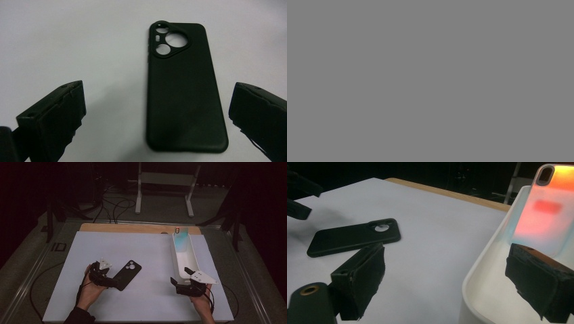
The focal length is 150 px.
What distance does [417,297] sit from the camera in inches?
7.75

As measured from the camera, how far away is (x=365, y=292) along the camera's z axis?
71mm

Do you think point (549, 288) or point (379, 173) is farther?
point (379, 173)

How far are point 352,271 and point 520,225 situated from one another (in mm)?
286

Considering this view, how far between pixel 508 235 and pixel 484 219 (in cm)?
9.1

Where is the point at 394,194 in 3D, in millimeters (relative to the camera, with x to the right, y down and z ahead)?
(-114, -156, 477)

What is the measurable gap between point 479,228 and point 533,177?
1485mm

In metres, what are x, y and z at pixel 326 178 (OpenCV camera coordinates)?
(-0.724, -0.449, 1.019)

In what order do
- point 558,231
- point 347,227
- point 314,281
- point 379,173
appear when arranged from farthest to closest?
point 379,173 > point 347,227 > point 558,231 > point 314,281

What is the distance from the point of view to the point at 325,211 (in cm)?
39.1

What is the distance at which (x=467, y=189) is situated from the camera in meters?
2.013

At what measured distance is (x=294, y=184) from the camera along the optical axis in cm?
26.5

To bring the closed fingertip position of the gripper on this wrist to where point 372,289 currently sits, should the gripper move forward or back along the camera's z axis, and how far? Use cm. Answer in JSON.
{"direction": "back", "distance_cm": 3.5}

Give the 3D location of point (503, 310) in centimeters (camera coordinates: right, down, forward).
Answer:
(9.1, 8.5, 18.1)

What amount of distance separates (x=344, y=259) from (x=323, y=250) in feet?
0.148

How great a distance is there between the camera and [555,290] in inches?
2.45

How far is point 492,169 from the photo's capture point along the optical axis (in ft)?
5.015

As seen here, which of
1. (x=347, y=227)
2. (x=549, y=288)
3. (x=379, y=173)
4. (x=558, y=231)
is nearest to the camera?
(x=549, y=288)

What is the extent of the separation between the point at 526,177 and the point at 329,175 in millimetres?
1672

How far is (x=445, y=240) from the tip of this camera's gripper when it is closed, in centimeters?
17.9

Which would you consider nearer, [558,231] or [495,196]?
[558,231]

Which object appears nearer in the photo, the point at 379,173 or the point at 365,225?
the point at 365,225

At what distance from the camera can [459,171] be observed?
1814mm

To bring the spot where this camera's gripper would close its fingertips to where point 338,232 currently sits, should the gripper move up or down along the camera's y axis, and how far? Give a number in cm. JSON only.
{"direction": "up", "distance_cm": 2.7}

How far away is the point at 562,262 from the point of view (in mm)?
241

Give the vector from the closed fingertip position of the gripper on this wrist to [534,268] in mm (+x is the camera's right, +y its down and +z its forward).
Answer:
(43, 7, -39)

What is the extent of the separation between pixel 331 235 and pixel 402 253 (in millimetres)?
152
